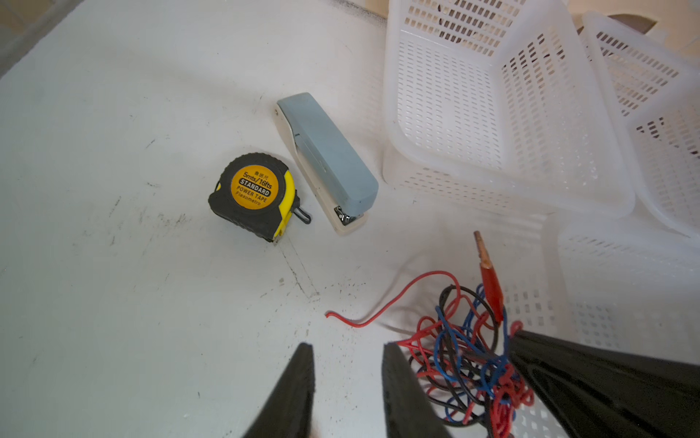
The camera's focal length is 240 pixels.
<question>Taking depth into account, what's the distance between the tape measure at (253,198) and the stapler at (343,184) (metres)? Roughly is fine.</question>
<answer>0.08 metres</answer>
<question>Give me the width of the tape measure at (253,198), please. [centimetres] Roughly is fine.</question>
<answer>9 centimetres</answer>
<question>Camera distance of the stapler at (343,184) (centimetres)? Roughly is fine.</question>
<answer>21 centimetres</answer>
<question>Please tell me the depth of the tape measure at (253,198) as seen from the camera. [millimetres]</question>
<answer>220 millimetres</answer>
